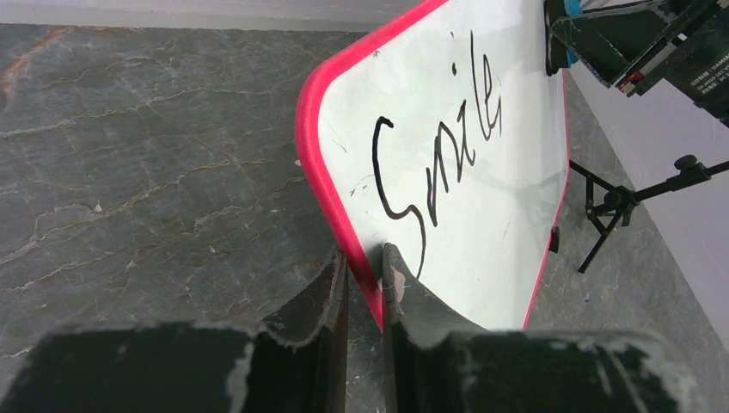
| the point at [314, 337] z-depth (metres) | 0.063 |
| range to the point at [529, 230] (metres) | 0.351 |
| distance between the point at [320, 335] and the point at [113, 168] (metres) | 0.272 |
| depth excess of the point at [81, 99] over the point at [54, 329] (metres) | 0.051 |
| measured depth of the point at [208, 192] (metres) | 0.295 |
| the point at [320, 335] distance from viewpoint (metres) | 0.066 |
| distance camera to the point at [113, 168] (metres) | 0.266 |
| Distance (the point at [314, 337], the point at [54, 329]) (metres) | 0.245 |
